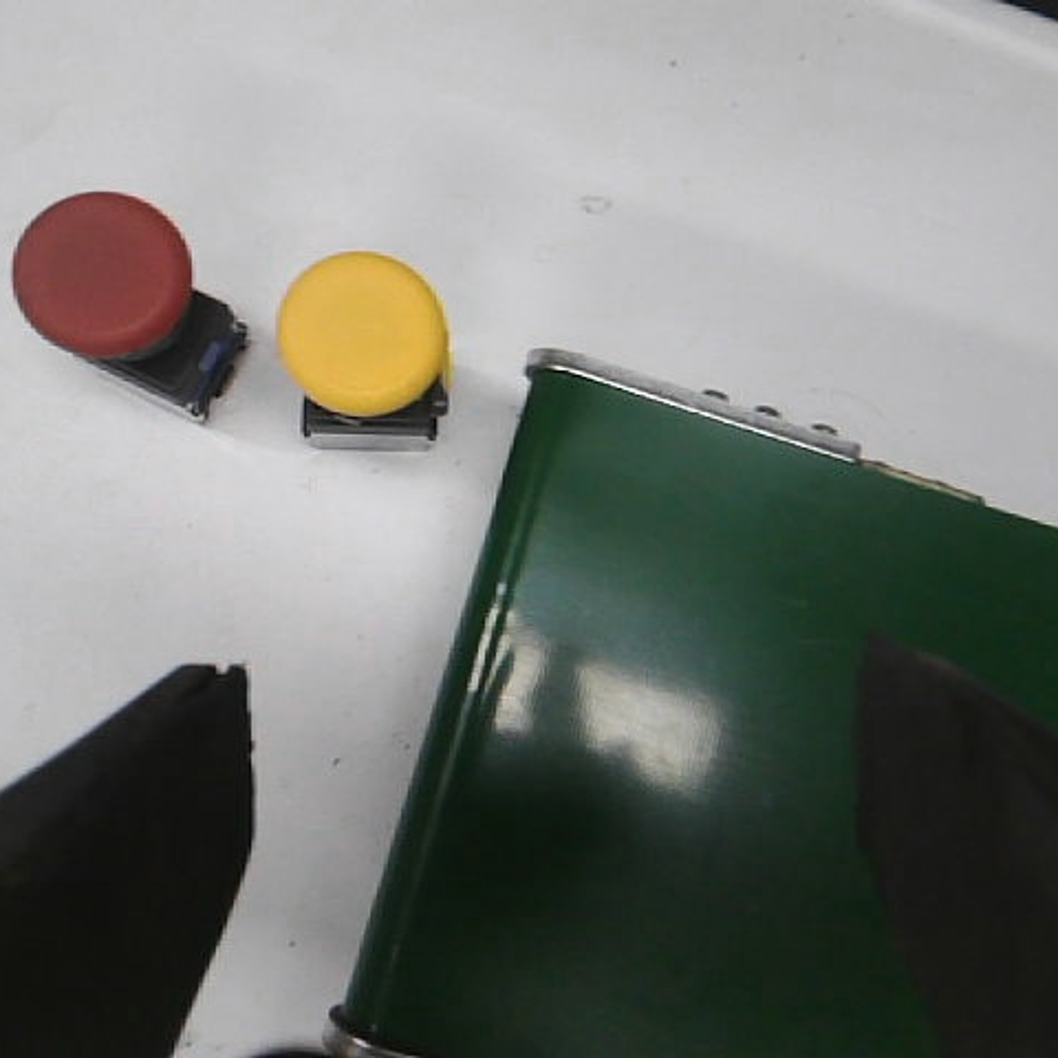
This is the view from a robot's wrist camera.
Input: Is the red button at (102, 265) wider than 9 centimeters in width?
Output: no
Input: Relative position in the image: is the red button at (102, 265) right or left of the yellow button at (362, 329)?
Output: left
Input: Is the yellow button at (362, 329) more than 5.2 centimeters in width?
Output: no
